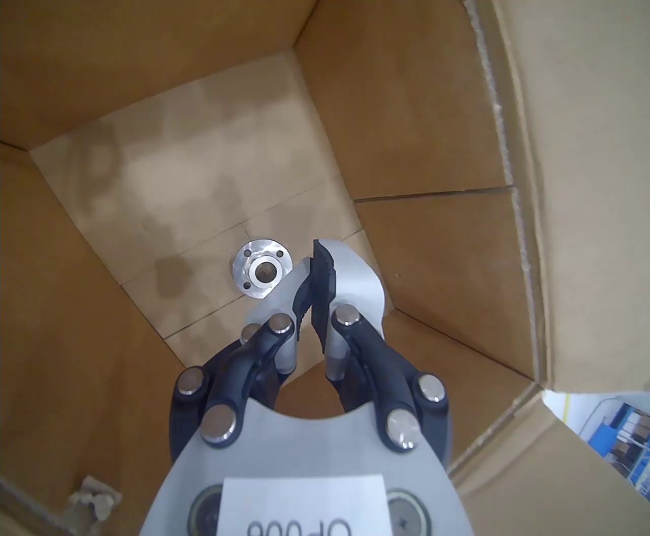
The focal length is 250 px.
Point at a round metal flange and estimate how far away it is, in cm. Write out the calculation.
Location: (260, 265)
Opposite edges: (237, 287), (280, 244)
Apparent size = sqrt((280 - 237)**2 + (287 - 244)**2) = 61 px
Physical size ~ 5.5 cm
Depth = focal length * physical size / apparent size = 250 * 5.5 / 61 = 22.5 cm
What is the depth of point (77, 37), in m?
0.094
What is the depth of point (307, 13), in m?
0.160
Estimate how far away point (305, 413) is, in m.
0.233
